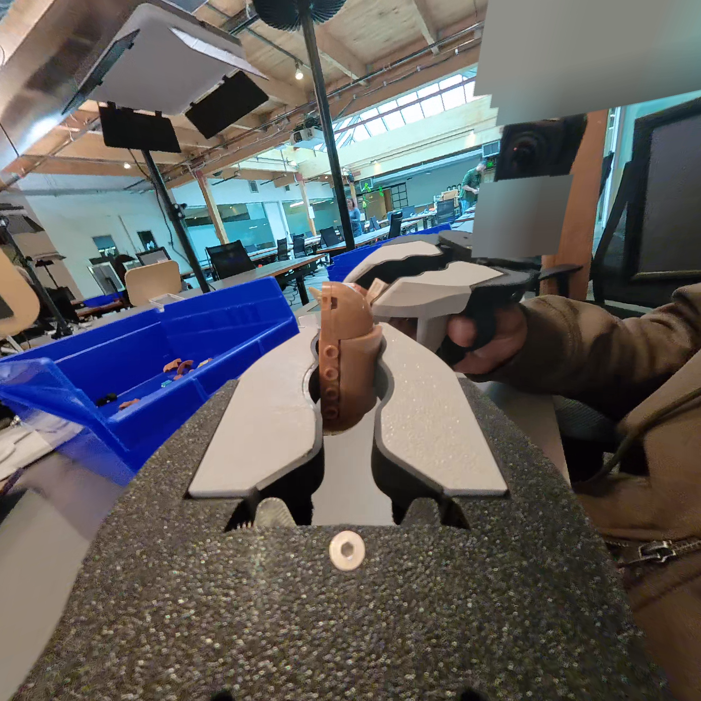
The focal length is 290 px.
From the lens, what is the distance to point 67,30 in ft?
7.76

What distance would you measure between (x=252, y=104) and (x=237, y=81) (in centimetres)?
5.2

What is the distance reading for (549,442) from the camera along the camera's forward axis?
0.779 ft

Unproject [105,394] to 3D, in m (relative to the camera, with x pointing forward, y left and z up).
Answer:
(0.417, 0.348, -0.062)

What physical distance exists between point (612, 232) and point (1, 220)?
252.1cm

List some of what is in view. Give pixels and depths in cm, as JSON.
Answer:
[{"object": "brown toy-brick model", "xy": [343, 364], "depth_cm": 10.5}]

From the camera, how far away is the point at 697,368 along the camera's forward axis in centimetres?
18.9

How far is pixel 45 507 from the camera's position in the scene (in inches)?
11.20

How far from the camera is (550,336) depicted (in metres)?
0.26

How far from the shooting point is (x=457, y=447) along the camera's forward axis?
0.07 meters

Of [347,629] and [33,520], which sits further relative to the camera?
[33,520]

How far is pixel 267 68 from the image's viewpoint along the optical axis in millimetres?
4551

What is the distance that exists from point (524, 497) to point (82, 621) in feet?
0.26

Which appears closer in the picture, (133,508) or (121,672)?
(121,672)

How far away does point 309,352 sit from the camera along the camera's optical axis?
107 millimetres

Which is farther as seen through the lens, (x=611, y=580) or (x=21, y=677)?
(x=21, y=677)

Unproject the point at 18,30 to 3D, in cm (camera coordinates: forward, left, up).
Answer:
(228.6, 258.4, 248.4)

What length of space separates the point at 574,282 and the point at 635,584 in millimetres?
1613
